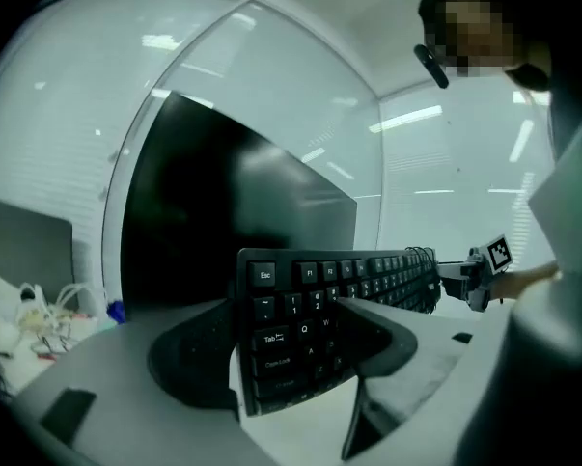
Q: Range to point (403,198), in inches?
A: 31.2 inches
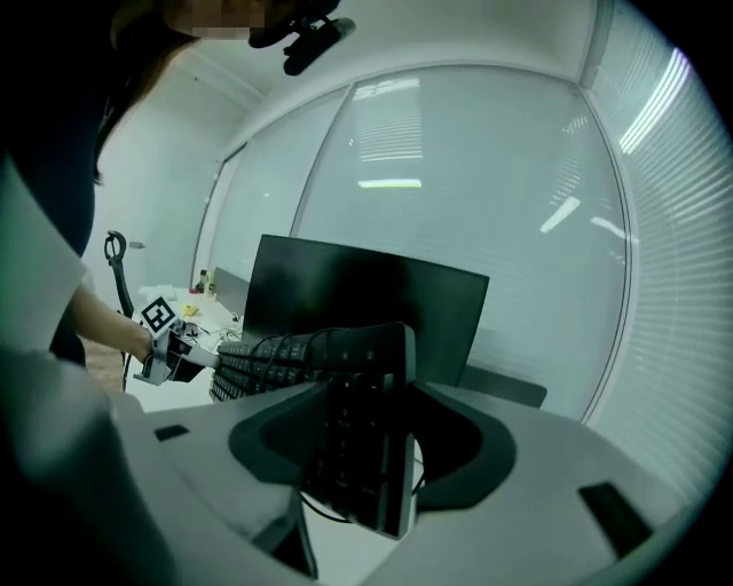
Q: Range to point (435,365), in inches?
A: 13.3 inches
